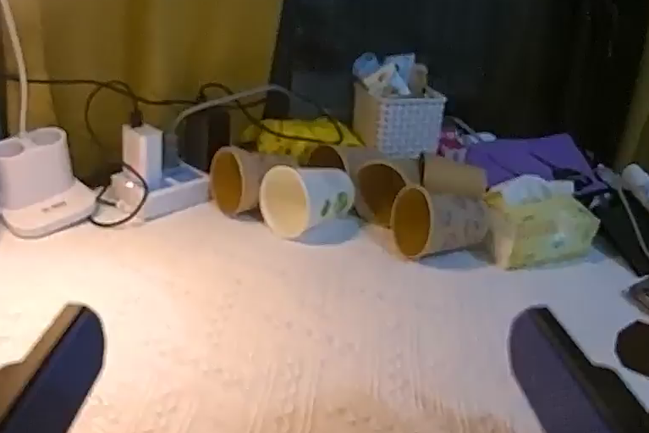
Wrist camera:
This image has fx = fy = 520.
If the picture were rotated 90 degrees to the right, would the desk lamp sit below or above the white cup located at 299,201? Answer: above
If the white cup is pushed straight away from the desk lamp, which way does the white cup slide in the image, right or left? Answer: right
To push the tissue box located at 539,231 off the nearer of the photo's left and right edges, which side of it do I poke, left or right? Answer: left
